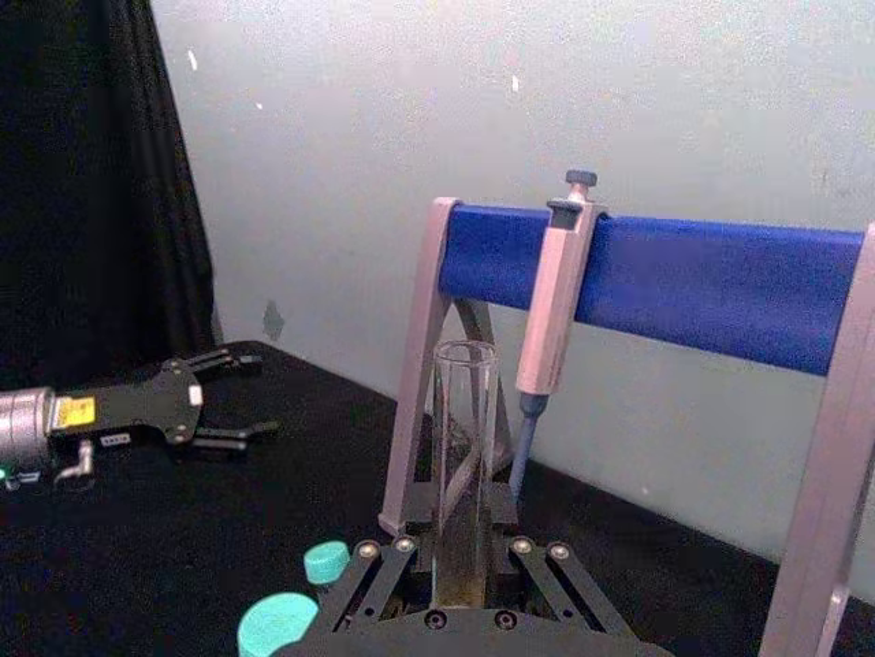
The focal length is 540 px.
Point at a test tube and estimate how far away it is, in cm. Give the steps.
Position in the image: (472, 423)
Endpoints: (432, 473), (489, 474)
Apparent span = √((489 − 432)² + (474 − 473)²) = 57 px
True span ≈ 1.5 cm
Depth = focal length × true span ÷ apparent span = 540 × 1.5 ÷ 57 = 14.2 cm
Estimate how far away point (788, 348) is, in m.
0.259
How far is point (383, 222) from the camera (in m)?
0.639
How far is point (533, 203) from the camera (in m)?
0.487
